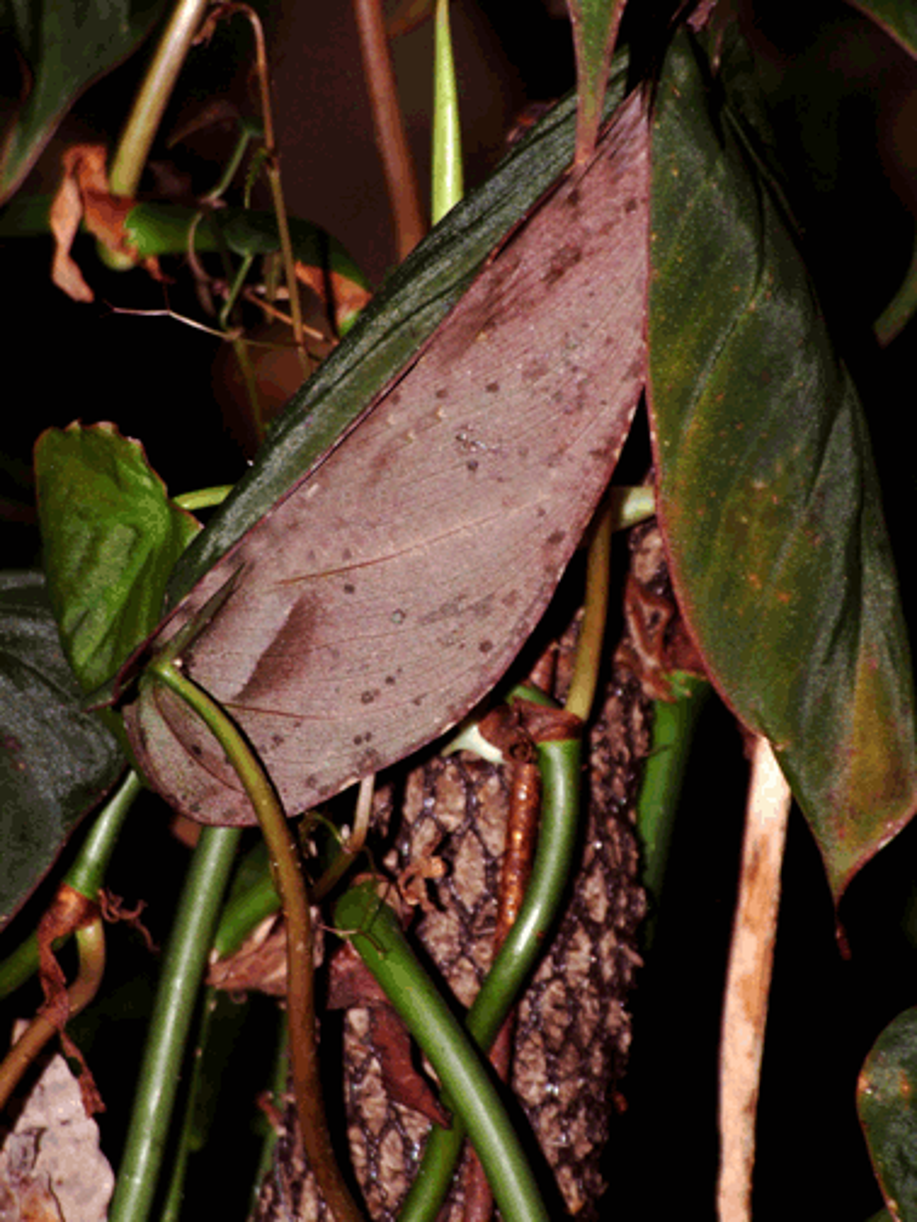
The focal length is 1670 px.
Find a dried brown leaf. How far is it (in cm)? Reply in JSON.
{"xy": [90, 214], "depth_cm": 25.1}
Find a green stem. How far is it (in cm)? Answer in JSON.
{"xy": [665, 781], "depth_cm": 24.6}
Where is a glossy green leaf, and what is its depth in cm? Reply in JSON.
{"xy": [389, 333], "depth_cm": 18.9}
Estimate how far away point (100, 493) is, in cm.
21.2
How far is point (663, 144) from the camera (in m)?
0.169
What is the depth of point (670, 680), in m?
0.242
